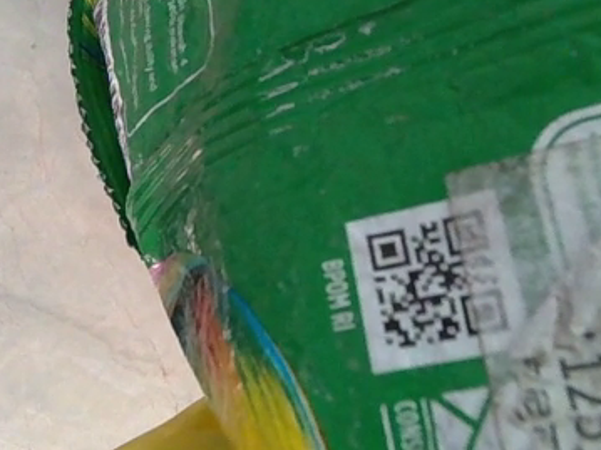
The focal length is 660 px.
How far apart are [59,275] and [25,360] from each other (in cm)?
5.4

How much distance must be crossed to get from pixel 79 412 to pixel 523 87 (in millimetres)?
392

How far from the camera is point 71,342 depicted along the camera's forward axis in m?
0.409

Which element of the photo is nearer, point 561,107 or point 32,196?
point 561,107

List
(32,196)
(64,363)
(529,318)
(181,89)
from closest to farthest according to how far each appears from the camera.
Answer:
(529,318) → (181,89) → (64,363) → (32,196)

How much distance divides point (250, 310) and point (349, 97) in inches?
0.85

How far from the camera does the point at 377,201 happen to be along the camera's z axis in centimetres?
5.7

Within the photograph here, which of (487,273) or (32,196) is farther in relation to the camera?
(32,196)

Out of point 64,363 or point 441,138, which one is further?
point 64,363

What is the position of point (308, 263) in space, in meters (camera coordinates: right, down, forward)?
(0.001, 0.003, 0.058)

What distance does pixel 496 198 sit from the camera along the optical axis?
0.053m

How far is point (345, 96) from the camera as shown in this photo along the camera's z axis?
60 millimetres

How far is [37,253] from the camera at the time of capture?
427 millimetres

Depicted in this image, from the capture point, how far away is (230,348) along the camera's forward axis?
0.064 meters

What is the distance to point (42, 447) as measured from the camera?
1.277ft

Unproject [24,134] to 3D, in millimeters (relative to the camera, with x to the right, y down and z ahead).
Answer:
(-190, -63, 454)

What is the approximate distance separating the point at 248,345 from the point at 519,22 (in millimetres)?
38

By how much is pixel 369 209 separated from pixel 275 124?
13 mm

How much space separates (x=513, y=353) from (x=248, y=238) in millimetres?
26

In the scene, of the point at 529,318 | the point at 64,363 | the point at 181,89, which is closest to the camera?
the point at 529,318

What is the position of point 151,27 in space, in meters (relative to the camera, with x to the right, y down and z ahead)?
(-0.018, -0.024, 0.079)

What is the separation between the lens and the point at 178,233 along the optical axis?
0.071 metres

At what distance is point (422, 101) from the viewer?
5.7 centimetres
